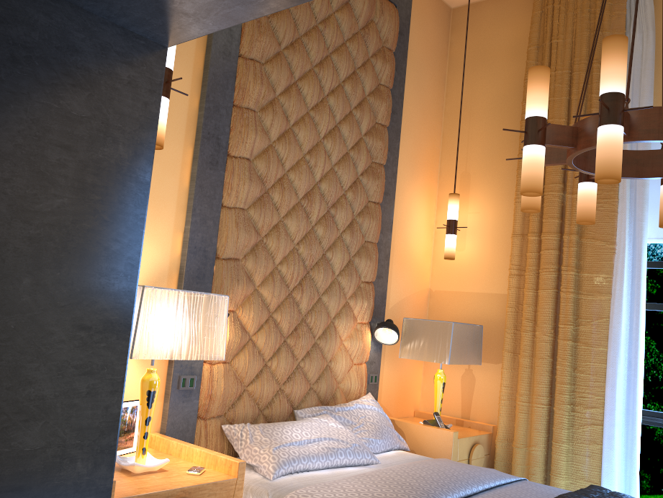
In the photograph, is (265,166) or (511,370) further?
(511,370)

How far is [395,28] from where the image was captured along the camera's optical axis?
4817 mm

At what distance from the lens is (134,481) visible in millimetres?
2611

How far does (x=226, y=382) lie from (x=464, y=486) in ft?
4.53

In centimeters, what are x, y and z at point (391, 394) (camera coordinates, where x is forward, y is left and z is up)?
(499, -47, -114)

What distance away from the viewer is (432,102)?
5440 millimetres

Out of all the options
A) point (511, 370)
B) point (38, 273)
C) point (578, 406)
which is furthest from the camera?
point (511, 370)

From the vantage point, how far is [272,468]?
3.23m

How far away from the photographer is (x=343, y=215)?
4.35 metres

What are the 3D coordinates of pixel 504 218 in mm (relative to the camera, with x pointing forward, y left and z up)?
(5083, -1372, 240)

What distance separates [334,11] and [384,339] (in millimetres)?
2331

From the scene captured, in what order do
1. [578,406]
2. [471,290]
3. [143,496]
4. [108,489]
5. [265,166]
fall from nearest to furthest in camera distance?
1. [108,489]
2. [143,496]
3. [265,166]
4. [578,406]
5. [471,290]

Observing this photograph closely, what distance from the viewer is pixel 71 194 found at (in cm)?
164

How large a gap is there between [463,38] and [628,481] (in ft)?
12.2

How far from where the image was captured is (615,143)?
7.43 feet

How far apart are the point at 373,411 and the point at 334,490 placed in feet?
4.32

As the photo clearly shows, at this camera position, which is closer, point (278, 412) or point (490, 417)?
point (278, 412)

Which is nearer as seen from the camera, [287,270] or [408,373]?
[287,270]

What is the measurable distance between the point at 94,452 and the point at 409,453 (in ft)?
9.59

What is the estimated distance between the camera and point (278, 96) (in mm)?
3912

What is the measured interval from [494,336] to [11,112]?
13.6ft

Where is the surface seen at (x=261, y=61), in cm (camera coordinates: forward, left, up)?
(378, 41, 111)

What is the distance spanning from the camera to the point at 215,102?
3543 millimetres
